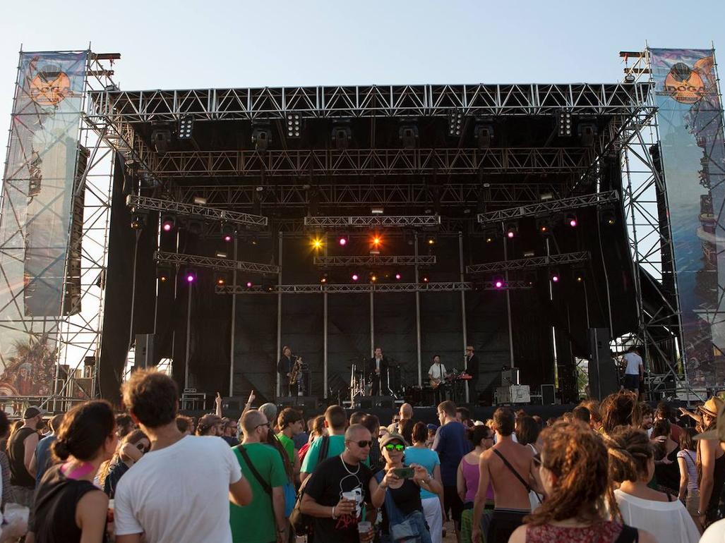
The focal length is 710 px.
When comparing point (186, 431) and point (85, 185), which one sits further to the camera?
point (85, 185)

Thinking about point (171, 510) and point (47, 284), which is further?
point (47, 284)

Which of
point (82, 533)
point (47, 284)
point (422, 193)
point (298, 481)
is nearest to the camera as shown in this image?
point (82, 533)

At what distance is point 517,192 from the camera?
19.8 meters

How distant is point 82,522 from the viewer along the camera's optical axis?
242 cm

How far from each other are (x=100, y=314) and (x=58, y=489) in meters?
13.3

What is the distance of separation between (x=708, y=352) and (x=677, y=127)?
16.2ft

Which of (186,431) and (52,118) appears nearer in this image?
(186,431)

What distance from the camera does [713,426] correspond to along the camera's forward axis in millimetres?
4073

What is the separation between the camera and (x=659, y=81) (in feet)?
51.0

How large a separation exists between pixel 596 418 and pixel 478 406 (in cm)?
1006

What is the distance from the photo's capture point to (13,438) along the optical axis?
19.8 ft

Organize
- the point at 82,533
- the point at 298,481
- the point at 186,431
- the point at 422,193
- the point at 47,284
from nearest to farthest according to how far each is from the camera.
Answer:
the point at 82,533 < the point at 186,431 < the point at 298,481 < the point at 47,284 < the point at 422,193

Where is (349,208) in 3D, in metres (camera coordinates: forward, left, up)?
(20.88, 0.39, 1.86)

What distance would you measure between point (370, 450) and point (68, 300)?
39.9 feet

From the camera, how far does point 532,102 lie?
49.2 feet

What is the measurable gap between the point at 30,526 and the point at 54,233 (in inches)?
527

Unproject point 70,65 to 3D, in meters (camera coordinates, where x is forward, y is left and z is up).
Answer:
(15.70, 6.42, 4.52)

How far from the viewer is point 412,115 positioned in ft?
49.4

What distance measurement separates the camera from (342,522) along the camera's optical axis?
3717 mm

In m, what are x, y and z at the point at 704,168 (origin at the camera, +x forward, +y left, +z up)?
(15.39, -7.46, 2.26)

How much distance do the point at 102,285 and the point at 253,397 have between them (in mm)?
5612

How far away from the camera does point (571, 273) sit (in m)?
18.3
